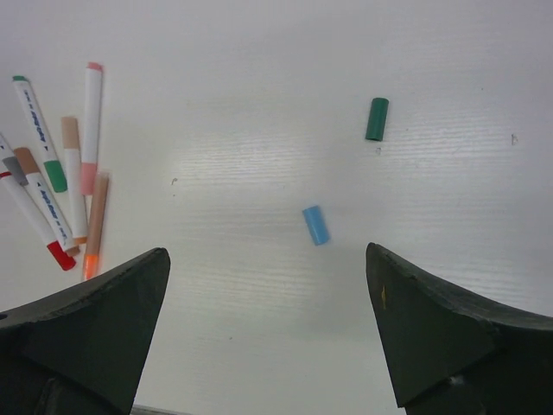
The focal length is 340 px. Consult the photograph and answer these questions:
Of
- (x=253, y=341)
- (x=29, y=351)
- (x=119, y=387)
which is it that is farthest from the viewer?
(x=253, y=341)

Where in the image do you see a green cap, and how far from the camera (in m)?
[378,118], 0.253 m

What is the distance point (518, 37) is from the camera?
0.764 ft

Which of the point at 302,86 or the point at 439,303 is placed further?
the point at 302,86

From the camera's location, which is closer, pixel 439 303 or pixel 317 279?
pixel 439 303

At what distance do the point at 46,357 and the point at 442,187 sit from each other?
0.253 m

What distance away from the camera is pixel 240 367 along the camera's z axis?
30.1 centimetres

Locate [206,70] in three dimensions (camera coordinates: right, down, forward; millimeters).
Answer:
(-62, -119, 291)

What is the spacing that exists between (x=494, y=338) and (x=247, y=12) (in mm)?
293

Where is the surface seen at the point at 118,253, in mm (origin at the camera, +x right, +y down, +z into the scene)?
(-152, 42, 325)

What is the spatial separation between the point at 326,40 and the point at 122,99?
190mm

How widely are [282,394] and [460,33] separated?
317 millimetres

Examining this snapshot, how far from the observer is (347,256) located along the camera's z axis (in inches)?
10.70

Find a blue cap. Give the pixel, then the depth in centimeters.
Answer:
(317,225), 27.1 centimeters

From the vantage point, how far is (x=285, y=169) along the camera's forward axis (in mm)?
279

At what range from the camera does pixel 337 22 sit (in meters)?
0.262

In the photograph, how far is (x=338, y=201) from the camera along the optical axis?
271mm

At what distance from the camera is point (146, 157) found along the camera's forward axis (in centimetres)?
31.0

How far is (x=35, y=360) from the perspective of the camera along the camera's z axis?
6.8 cm
